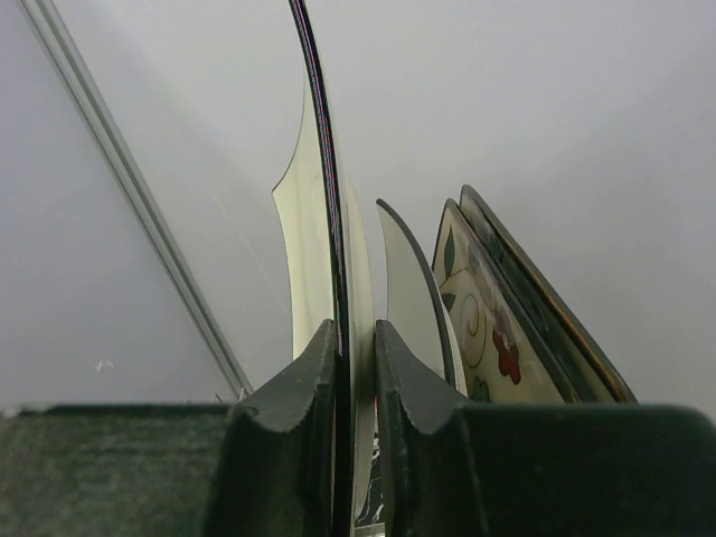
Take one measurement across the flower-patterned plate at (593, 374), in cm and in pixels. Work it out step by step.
Physical size ≈ 1.5 cm
Edge pixels: (525, 311), (554, 290)
Size in pixels = sqrt((554 - 525)^2 + (311 - 290)^2) = 36 px
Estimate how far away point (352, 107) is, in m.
0.461
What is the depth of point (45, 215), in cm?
63.0
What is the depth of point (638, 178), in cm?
36.6
